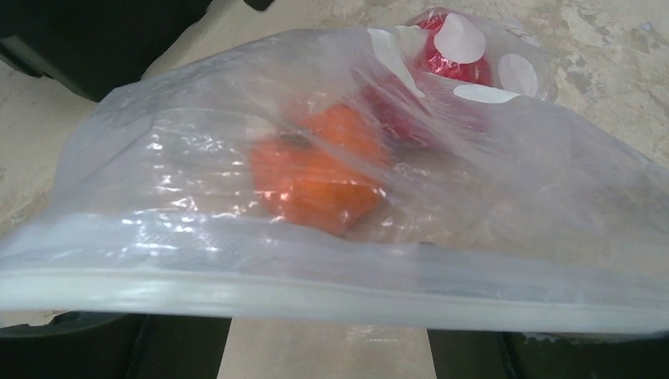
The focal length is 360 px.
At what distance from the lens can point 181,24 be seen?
0.373 metres

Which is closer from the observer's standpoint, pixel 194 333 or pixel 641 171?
pixel 194 333

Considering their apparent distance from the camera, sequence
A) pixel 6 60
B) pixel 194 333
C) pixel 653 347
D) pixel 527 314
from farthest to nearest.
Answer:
pixel 6 60, pixel 194 333, pixel 527 314, pixel 653 347

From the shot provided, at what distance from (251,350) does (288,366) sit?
2.4 centimetres

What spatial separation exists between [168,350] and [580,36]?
1.096 feet

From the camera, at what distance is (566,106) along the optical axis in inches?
9.54

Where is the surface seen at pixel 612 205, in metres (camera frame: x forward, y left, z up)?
(0.196, -0.156, -0.009)

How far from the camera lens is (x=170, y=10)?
13.94 inches

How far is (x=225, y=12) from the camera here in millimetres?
385

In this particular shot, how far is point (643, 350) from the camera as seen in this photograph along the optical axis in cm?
3.9

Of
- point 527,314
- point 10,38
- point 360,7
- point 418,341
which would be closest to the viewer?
point 527,314

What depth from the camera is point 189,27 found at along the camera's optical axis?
0.382 m

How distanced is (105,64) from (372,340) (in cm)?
31.5

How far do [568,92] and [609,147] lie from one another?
5.2cm

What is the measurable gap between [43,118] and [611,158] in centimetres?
47.2

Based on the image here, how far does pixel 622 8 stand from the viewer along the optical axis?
277 mm

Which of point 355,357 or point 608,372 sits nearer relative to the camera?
point 608,372

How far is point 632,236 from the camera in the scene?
0.187 meters

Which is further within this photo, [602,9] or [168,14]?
[168,14]

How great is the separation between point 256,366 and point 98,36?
290 mm

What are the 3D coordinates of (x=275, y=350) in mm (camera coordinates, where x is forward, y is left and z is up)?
(201, 33, -90)

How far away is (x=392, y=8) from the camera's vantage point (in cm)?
33.3

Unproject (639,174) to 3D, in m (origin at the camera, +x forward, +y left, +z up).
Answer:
(0.206, -0.181, 0.009)
